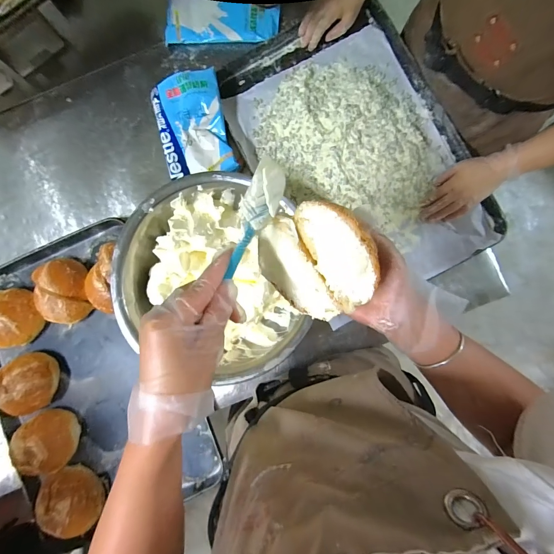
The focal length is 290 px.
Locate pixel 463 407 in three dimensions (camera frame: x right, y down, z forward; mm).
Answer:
(214, 151, 330)

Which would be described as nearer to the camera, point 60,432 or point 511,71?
point 511,71

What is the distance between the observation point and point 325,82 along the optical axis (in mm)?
624

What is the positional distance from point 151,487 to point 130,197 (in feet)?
1.92

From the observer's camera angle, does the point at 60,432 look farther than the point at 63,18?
No

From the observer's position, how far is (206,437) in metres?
0.63

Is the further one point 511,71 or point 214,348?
point 511,71

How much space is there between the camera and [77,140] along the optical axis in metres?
0.67

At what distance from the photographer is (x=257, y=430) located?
40.7 centimetres

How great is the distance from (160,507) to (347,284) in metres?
0.27

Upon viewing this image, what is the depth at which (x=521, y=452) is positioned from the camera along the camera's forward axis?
0.26 meters

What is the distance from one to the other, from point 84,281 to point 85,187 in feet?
0.72

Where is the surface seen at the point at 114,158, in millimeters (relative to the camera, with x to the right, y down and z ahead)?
(-372, -274, 675)

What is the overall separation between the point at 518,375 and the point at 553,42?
0.44 metres

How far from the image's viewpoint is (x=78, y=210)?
66.8cm

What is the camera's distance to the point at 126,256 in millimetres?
547

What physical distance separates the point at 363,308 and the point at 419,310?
5.8 cm

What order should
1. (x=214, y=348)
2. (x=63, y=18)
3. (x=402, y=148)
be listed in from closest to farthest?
(x=214, y=348)
(x=402, y=148)
(x=63, y=18)

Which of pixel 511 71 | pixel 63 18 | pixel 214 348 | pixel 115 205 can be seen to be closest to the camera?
pixel 214 348

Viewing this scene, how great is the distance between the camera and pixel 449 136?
1.964ft

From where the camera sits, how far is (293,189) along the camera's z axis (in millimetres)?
609

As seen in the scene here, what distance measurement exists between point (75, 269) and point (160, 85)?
0.42 meters

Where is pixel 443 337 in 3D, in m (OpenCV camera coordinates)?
(0.182, 0.066, 0.312)
